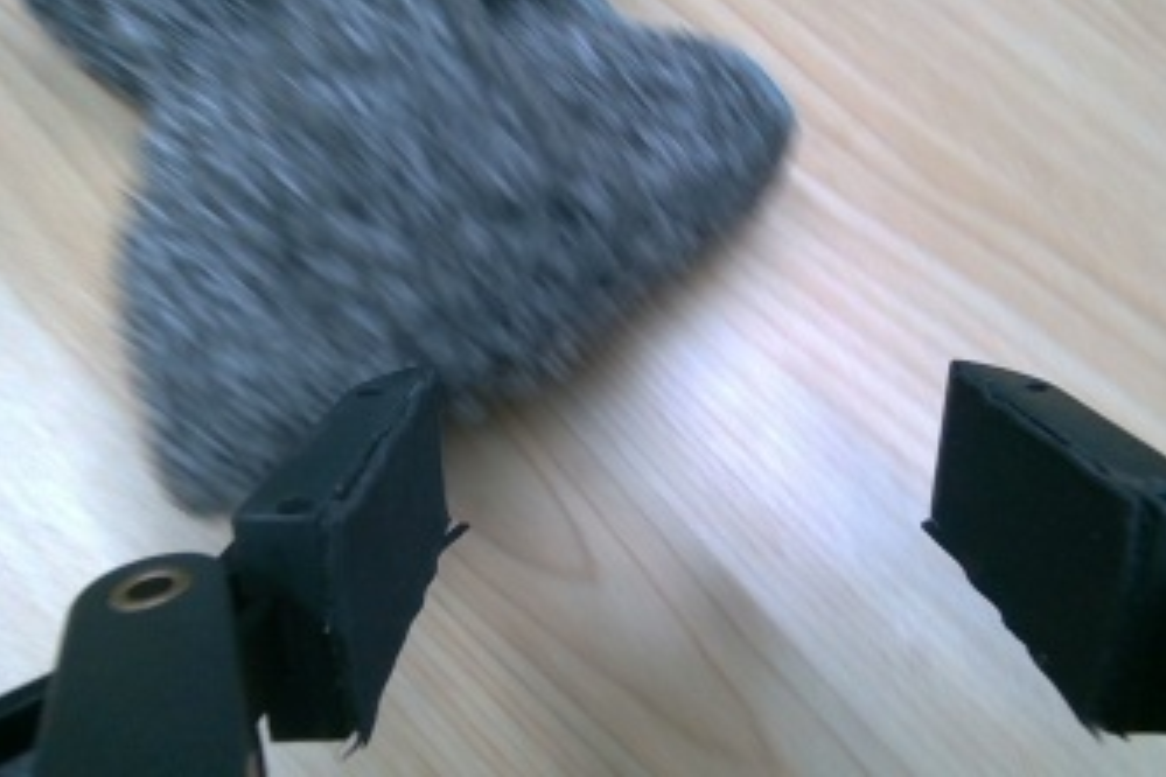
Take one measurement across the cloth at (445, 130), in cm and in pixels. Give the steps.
Actual span ≈ 12.1 cm
Endpoints: (129, 222), (731, 48)
Span in pixels = √((731 - 129)² + (222 - 48)²) = 627 px
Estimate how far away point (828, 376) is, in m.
0.156
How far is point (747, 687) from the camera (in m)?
0.129
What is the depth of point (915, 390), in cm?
15.8
